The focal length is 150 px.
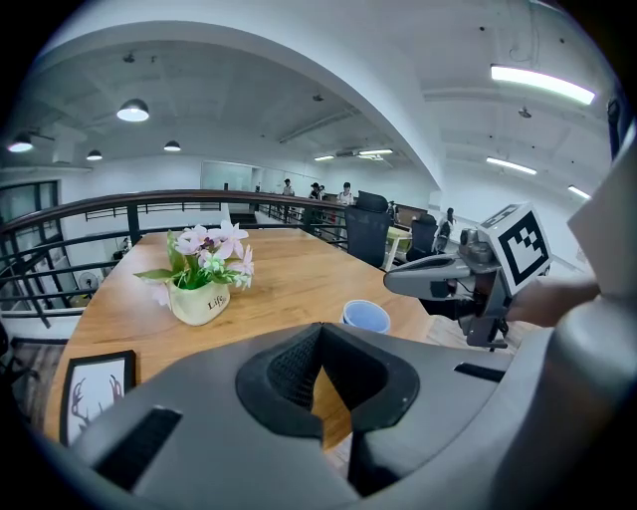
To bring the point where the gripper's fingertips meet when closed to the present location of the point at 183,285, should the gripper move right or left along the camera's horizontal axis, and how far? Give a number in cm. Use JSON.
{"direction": "left", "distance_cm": 25.1}

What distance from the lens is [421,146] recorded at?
85.96 inches

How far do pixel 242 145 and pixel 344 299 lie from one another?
20.221 ft

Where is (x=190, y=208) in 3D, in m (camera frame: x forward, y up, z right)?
(4.135, 1.501, -4.422)

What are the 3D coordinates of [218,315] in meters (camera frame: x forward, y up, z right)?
(0.273, -0.135, -0.215)

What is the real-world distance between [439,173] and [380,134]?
207.7cm

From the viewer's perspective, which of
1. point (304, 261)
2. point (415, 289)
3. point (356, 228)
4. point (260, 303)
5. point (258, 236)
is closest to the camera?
point (415, 289)

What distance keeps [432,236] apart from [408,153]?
1.54m

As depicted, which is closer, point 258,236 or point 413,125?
point 258,236

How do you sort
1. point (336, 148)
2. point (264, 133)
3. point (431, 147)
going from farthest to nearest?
point (336, 148)
point (264, 133)
point (431, 147)

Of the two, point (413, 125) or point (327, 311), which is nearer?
point (327, 311)

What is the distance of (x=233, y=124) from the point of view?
3617 mm

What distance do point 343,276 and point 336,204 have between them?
41.58 inches

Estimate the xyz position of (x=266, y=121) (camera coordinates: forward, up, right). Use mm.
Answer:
(3749, 4194, -1696)

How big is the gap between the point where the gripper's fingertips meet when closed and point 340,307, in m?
0.29

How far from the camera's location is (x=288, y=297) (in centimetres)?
38.5

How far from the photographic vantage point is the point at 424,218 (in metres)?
2.16

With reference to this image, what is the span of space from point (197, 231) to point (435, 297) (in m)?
0.37

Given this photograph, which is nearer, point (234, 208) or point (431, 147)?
point (431, 147)

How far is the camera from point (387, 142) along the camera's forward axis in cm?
400.4

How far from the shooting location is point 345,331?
0.09 meters

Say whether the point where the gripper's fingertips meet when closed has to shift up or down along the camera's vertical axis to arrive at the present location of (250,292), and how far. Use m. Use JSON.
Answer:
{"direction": "down", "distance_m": 0.052}

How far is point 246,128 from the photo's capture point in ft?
13.17

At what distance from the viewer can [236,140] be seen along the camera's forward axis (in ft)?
13.41

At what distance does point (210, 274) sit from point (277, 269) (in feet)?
0.91

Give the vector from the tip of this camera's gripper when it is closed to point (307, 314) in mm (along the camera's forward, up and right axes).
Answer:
(228, -92, -37)

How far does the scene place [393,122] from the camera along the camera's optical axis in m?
1.49
